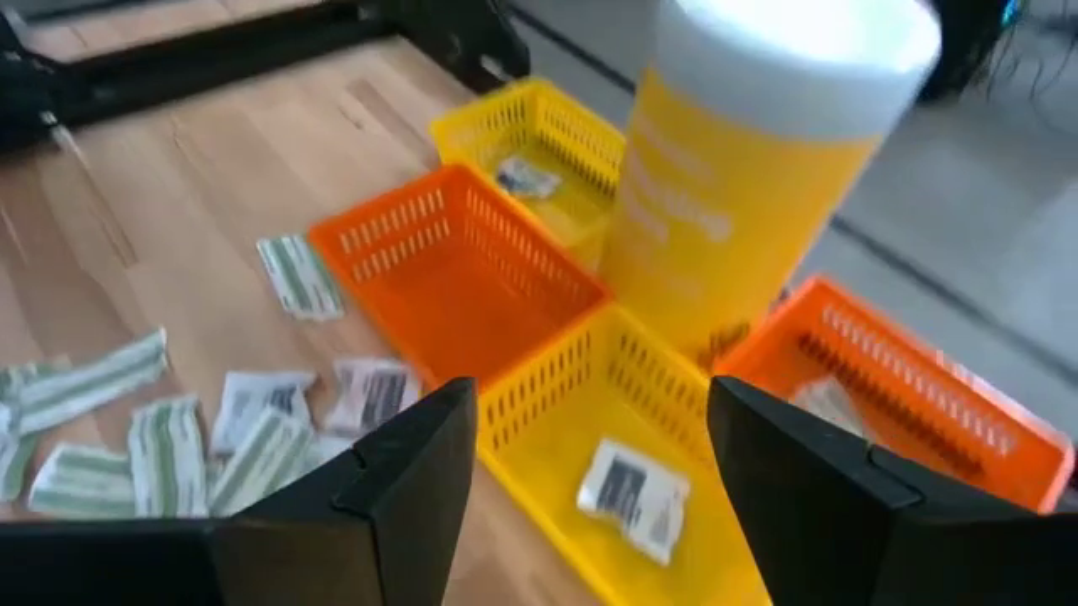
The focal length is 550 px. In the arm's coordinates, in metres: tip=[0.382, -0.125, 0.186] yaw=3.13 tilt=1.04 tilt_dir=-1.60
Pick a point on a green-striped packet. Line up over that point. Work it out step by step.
Green-striped packet: at (162, 436)
Spot straight below the gripper: (560, 599)
Error right in the image ≈ -0.214 m
Error up in the image ≈ 0.073 m
Image right, in the arm's axes = (cos(yaw), sin(yaw)) = (cos(3.13), sin(3.13)) = (-1.000, 0.012)
Image up, in the arm's axes = (-sin(yaw), cos(yaw)) = (-0.012, -1.000)
Move = error right * image right + error up * image up = -0.214 * (-1.000, 0.012) + 0.073 * (-0.012, -1.000) = (0.213, -0.076) m
Goal = tip + move = (0.382, -0.125) + (0.213, -0.076) = (0.595, -0.201) m
Distance to move = sqrt(0.213^2 + (-0.076)^2) = 0.226 m
Lined up before moving (within 0.02 m)? 0.226 >= 0.02, so no
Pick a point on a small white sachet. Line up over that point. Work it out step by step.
Small white sachet: at (634, 494)
Spot straight below the gripper: (560, 599)
Error right in the image ≈ 0.040 m
Error up in the image ≈ 0.049 m
Image right, in the arm's axes = (cos(yaw), sin(yaw)) = (cos(3.13), sin(3.13)) = (-1.000, 0.012)
Image up, in the arm's axes = (-sin(yaw), cos(yaw)) = (-0.012, -1.000)
Move = error right * image right + error up * image up = 0.040 * (-1.000, 0.012) + 0.049 * (-0.012, -1.000) = (-0.041, -0.049) m
Goal = tip + move = (0.382, -0.125) + (-0.041, -0.049) = (0.341, -0.174) m
Distance to move = sqrt((-0.041)^2 + (-0.049)^2) = 0.064 m
Lined up before moving (within 0.02 m)? 0.064 >= 0.02, so no
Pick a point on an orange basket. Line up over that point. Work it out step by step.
Orange basket: at (937, 414)
Spot straight below the gripper: (560, 599)
Error right in the image ≈ 0.217 m
Error up in the image ≈ 0.093 m
Image right, in the arm's axes = (cos(yaw), sin(yaw)) = (cos(3.13), sin(3.13)) = (-1.000, 0.012)
Image up, in the arm's axes = (-sin(yaw), cos(yaw)) = (-0.012, -1.000)
Move = error right * image right + error up * image up = 0.217 * (-1.000, 0.012) + 0.093 * (-0.012, -1.000) = (-0.218, -0.090) m
Goal = tip + move = (0.382, -0.125) + (-0.218, -0.090) = (0.164, -0.215) m
Distance to move = sqrt((-0.218)^2 + (-0.090)^2) = 0.236 m
Lined up before moving (within 0.02 m)? 0.236 >= 0.02, so no
